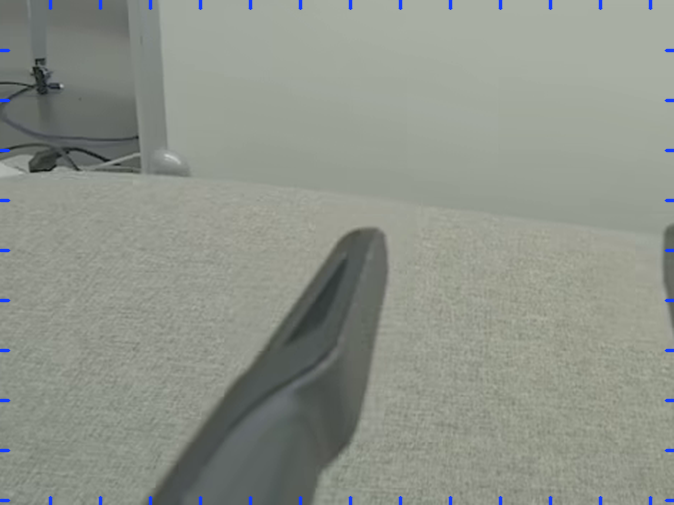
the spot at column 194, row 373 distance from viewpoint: 30 centimetres
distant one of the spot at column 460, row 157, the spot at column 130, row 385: the spot at column 460, row 157
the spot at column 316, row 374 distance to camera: 9 centimetres
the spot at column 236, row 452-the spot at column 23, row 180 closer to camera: the spot at column 236, row 452
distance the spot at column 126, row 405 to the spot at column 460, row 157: 42 centimetres
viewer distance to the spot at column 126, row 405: 28 centimetres
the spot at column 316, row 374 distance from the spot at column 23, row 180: 42 centimetres
